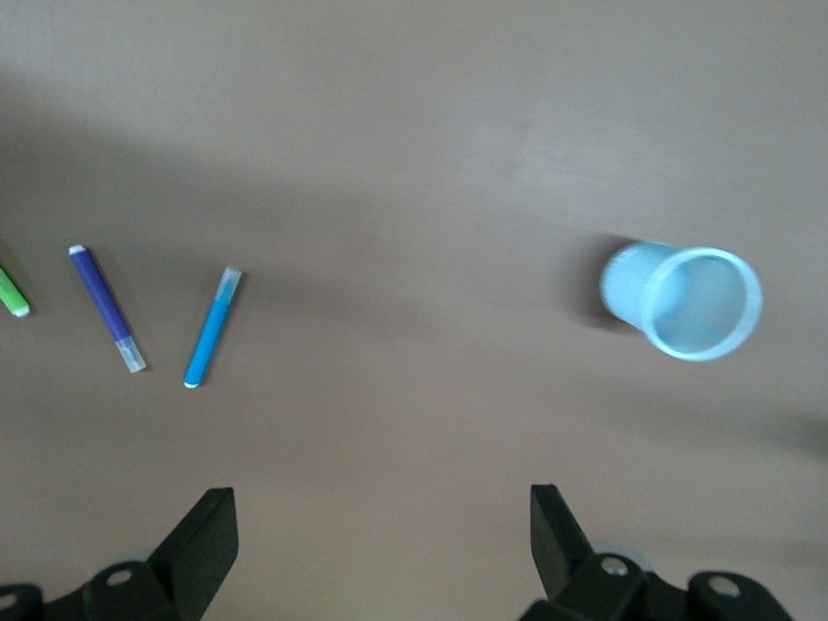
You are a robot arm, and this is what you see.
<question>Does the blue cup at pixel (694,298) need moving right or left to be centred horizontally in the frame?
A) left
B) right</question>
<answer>A</answer>
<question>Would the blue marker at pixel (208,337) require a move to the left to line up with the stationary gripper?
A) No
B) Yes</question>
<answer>A</answer>
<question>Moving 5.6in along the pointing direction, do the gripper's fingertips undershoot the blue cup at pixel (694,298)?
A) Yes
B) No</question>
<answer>A</answer>
